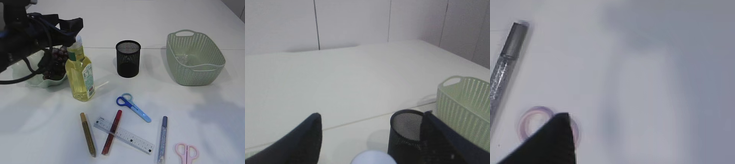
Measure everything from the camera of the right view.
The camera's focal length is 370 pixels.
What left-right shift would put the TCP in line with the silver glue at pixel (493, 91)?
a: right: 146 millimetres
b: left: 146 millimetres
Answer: b
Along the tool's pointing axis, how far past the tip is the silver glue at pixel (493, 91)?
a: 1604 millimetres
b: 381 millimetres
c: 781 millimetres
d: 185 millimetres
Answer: d
